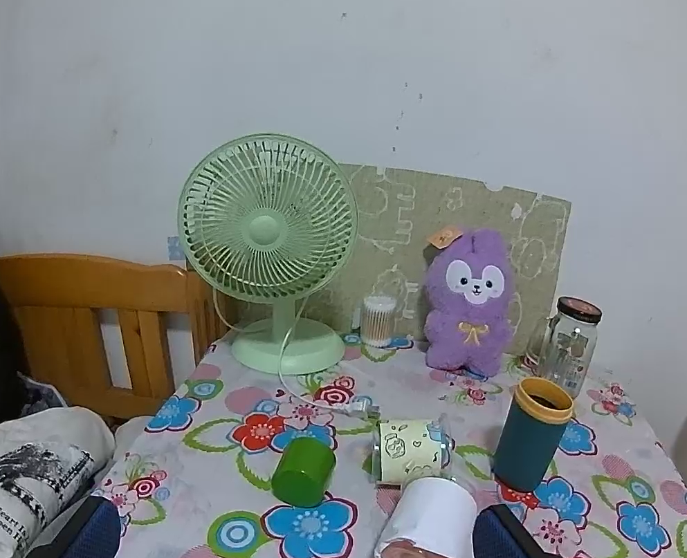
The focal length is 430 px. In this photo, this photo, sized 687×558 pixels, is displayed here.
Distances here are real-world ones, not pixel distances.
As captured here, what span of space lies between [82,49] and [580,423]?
3.501 ft

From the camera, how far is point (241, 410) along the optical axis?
19.43 inches

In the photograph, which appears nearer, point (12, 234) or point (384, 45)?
point (384, 45)

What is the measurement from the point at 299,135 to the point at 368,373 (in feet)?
1.285

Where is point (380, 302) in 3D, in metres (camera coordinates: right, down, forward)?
(0.059, 0.037, 0.692)

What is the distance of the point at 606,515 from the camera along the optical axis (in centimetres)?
34.6

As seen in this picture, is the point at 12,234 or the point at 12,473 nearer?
the point at 12,473

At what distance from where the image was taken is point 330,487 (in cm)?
37.9

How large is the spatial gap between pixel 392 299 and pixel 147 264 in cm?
45.2

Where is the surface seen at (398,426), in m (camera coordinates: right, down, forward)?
(0.054, 0.138, 0.385)

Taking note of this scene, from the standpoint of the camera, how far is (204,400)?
0.509 m

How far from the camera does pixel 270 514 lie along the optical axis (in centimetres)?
33.9

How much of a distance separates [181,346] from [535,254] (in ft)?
2.211

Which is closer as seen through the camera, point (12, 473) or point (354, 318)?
point (12, 473)

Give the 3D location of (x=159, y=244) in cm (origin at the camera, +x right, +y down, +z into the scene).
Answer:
(-33.2, -7.5, 73.1)

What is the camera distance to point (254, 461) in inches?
16.06

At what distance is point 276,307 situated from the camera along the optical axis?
631 mm

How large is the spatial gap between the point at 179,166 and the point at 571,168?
2.168ft

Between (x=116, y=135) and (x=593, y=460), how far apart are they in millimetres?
915

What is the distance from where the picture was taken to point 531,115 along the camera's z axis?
2.026 feet

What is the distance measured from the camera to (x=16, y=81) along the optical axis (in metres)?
0.650

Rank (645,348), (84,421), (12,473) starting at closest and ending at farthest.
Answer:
1. (12,473)
2. (84,421)
3. (645,348)

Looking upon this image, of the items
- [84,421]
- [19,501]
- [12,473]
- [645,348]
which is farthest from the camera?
[645,348]
